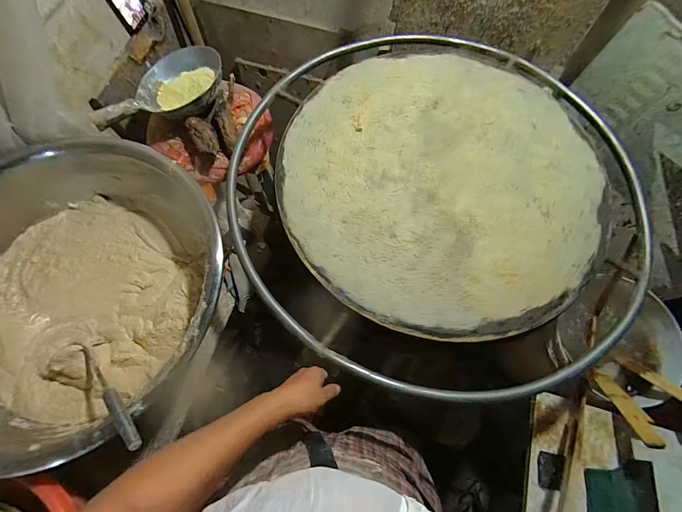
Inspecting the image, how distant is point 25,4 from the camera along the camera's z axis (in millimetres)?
571

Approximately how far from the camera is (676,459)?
0.61m

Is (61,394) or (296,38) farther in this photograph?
(296,38)

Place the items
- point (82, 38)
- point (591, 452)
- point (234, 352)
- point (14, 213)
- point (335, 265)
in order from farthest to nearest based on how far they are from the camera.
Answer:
point (234, 352), point (82, 38), point (14, 213), point (591, 452), point (335, 265)

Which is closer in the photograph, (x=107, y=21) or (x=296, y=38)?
(x=107, y=21)

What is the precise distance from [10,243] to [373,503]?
0.92 meters

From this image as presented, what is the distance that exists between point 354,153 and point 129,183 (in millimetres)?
537

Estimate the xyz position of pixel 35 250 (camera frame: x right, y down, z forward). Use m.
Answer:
(-0.684, -0.012, 0.707)

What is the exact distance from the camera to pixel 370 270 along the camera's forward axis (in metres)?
0.55

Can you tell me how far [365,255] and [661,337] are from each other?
0.71 m

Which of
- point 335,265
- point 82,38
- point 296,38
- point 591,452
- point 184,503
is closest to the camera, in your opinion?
point 184,503

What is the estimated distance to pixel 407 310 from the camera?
52.9cm

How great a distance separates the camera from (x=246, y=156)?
2.672 ft

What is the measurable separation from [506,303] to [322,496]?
43.1cm

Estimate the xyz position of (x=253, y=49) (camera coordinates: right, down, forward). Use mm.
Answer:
(-298, -702, 1073)

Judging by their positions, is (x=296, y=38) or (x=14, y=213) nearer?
(x=14, y=213)

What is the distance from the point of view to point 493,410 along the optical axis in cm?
112.7

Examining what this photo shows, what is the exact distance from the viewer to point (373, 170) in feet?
2.01

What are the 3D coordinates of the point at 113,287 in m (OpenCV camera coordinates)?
(-0.499, 0.069, 0.694)

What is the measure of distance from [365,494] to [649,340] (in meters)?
0.83

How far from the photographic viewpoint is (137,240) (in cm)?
73.0

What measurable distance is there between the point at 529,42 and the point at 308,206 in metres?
0.79

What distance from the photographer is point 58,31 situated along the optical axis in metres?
0.71
